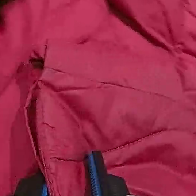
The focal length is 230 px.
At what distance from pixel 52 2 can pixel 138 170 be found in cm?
19.0

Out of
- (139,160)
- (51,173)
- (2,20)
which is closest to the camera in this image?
(51,173)

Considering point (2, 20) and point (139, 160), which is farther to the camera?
point (2, 20)

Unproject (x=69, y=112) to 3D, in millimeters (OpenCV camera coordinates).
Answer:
(-17, 9, 135)

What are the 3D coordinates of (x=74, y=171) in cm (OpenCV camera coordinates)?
(-1.1, 3.6, 10.8)

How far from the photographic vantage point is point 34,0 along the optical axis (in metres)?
0.22

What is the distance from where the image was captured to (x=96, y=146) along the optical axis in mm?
139

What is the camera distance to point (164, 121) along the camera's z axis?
0.17 metres

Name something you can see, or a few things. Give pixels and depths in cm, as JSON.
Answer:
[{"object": "red quilted jacket", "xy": [140, 107], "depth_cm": 16.1}]

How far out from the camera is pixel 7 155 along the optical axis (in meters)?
0.15

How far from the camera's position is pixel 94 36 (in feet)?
0.75

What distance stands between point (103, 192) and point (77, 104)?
63 mm

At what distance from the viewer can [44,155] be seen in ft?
0.34

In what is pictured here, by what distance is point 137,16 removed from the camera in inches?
9.80

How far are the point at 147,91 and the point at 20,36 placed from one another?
0.12 meters

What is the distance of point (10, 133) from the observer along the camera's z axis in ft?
0.52

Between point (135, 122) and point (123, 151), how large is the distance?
0.071 feet

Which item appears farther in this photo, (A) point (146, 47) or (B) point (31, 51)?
(A) point (146, 47)
